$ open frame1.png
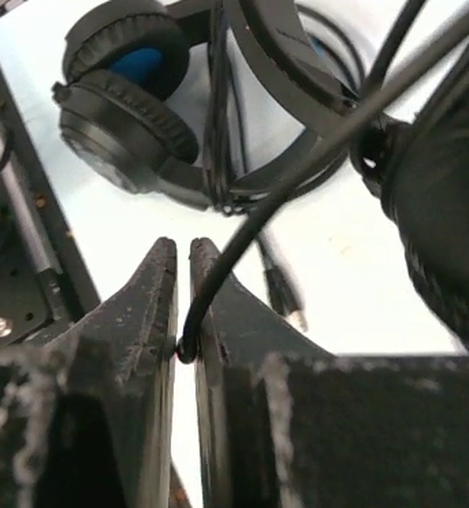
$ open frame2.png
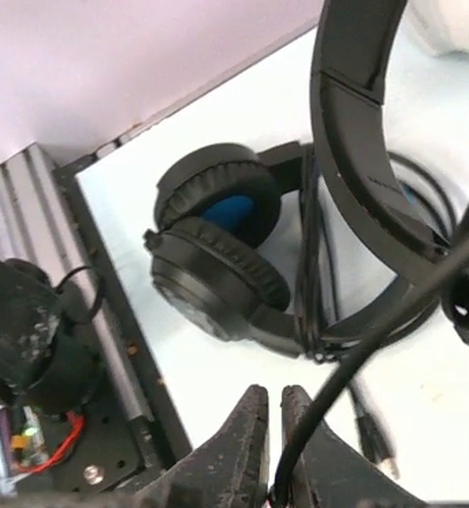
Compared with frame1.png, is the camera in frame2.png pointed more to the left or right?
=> left
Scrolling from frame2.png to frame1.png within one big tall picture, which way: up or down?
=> down
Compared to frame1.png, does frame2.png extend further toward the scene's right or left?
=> left
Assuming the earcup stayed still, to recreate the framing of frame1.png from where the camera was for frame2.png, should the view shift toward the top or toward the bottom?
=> toward the bottom
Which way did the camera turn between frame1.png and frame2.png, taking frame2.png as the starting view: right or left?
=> right
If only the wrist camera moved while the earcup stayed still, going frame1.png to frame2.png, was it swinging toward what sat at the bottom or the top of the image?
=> the top
